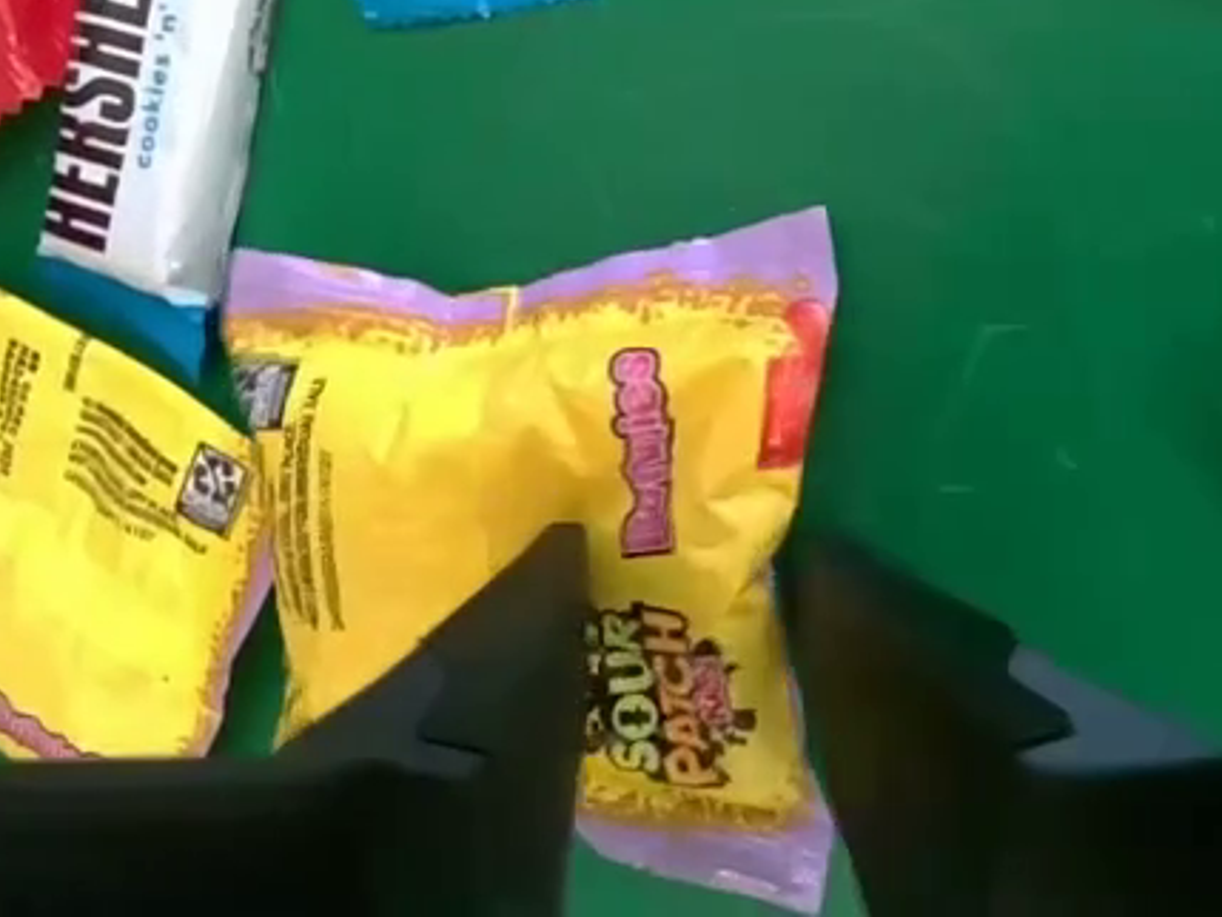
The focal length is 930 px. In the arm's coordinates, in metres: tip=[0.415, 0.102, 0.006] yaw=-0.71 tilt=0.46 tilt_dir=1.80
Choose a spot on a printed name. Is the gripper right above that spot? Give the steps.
Printed name: at (642, 662)
Going straight down, the gripper lands at: (704, 564)
Gap right in the picture: about -0.004 m
Gap up in the picture: about -0.009 m
Picture right, in the arm's axes = (cos(yaw), sin(yaw)) = (cos(-0.71), sin(-0.71)) = (0.758, -0.652)
Picture up, in the arm's axes = (-sin(yaw), cos(yaw)) = (0.652, 0.758)
Move = gap right * picture right + gap up * picture up = -0.004 * (0.758, -0.652) + (-0.009) * (0.652, 0.758) = (-0.009, -0.004) m
Goal = tip + move = (0.415, 0.102) + (-0.009, -0.004) = (0.406, 0.098) m
Distance to move = sqrt((-0.009)^2 + (-0.004)^2) = 0.010 m
Lined up (within 0.02 m)? 0.010 < 0.02, so yes
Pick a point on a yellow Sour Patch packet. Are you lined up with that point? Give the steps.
Yellow Sour Patch packet: at (514, 434)
Going straight down, the gripper lands at: (704, 564)
Gap right in the picture: about -0.017 m
Gap up in the picture: about 0.016 m
Picture right, in the arm's axes = (cos(yaw), sin(yaw)) = (cos(-0.71), sin(-0.71)) = (0.758, -0.652)
Picture up, in the arm's axes = (-sin(yaw), cos(yaw)) = (0.652, 0.758)
Move = gap right * picture right + gap up * picture up = -0.017 * (0.758, -0.652) + 0.016 * (0.652, 0.758) = (-0.002, 0.023) m
Goal = tip + move = (0.415, 0.102) + (-0.002, 0.023) = (0.413, 0.125) m
Distance to move = sqrt((-0.002)^2 + 0.023^2) = 0.023 m
Lined up (within 0.02 m)? 0.023 >= 0.02, so no
